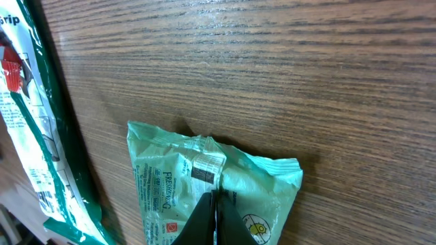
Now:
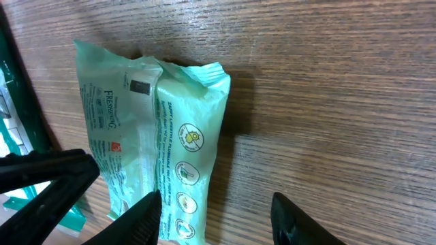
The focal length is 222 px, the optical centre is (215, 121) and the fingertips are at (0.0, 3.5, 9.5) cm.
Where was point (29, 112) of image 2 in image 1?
[76, 154]
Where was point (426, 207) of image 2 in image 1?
out of view
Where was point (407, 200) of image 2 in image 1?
out of view
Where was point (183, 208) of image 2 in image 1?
out of view
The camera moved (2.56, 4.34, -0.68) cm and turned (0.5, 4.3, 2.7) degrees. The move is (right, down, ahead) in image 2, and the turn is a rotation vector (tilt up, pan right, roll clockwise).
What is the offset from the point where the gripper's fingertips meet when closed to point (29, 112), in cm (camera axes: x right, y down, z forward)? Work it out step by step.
Same point in image 1: (76, 154)
Lens distortion: small
Without the rotation = (76, 154) rotated by (-0.5, -4.3, -2.7) degrees = (53, 165)
Parallax in y = 165 - 112 = 53 px
Pixels from centre = 165 - 121 = 44 px
Depth = (focal length * move down - pixels from centre * move ahead) / parallax = (222 * 4.34 - 44 * (-0.68)) / 53 = (963.48 - (-29.92)) / 53 = 993.4 / 53 = 18.7 cm
Right of the camera: about -15.9 cm
Down from the camera: about -0.8 cm
Offset = (right, down, depth) - fingertips = (-15.9, -0.8, 18.7) - (0.0, 3.5, 9.5) = (-15.9, -4.3, 9.2) cm
Would the fingertips close on that exact spot? no
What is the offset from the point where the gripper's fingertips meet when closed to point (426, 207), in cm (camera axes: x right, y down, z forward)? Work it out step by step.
Same point in image 1: out of view, so can't triangulate
Estimated depth: about 8.3 cm
Right of the camera = (x - centre x) * depth / focal length = (426 - 215) * 8.3 / 222 = 7.9 cm
Down from the camera = (y - centre y) * depth / focal length = (207 - 121) * 8.3 / 222 = 3.2 cm
Offset = (right, down, depth) - fingertips = (7.9, 3.2, 8.3) - (0.0, 3.5, 9.5) = (7.9, -0.3, -1.2) cm
Would the fingertips close on that exact spot? no
